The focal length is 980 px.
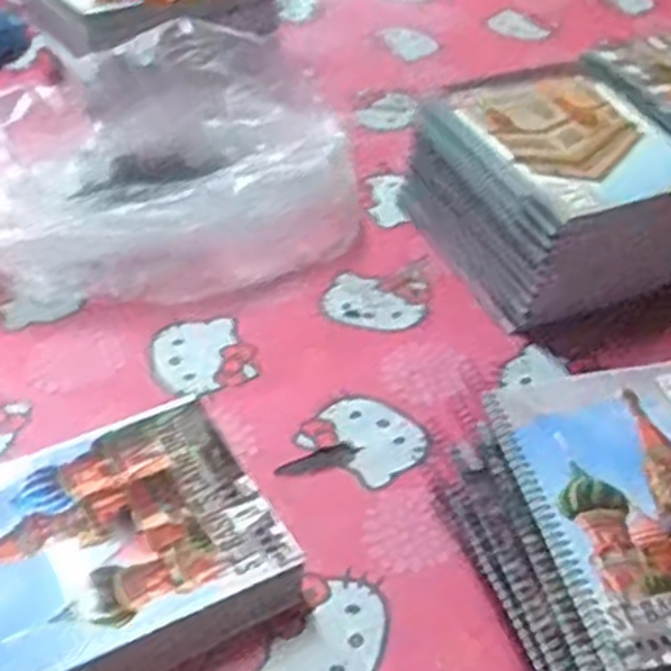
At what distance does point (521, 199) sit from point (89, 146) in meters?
0.406

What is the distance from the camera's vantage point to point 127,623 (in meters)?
0.516

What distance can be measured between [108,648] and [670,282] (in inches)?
19.84

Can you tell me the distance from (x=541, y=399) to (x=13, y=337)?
39.6 cm

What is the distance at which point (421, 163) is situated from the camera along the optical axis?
811mm

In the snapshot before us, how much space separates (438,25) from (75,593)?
0.884 metres

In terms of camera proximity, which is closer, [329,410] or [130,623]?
[130,623]

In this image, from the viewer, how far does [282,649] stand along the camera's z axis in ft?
1.818

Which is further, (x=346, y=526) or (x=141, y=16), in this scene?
(x=141, y=16)

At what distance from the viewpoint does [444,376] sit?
71.7cm

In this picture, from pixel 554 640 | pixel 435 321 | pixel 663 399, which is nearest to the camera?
pixel 554 640

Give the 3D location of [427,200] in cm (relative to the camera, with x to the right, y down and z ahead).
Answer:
(7.7, -11.2, 81.6)

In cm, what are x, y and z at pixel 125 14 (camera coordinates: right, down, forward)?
(-18.8, -28.8, 90.2)

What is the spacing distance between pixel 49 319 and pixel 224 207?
15.9 cm

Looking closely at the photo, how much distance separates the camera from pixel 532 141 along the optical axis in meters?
0.745

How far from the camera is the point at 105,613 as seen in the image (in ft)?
1.706

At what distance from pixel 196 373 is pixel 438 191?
24.7cm

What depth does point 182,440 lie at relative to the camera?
614 millimetres

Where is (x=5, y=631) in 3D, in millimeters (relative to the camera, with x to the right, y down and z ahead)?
(-170, 153, 513)

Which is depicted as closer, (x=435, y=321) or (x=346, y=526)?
(x=346, y=526)

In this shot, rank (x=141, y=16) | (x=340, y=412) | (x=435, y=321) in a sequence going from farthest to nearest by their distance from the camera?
(x=141, y=16), (x=435, y=321), (x=340, y=412)

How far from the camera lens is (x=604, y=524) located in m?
0.535

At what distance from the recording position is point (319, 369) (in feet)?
2.388
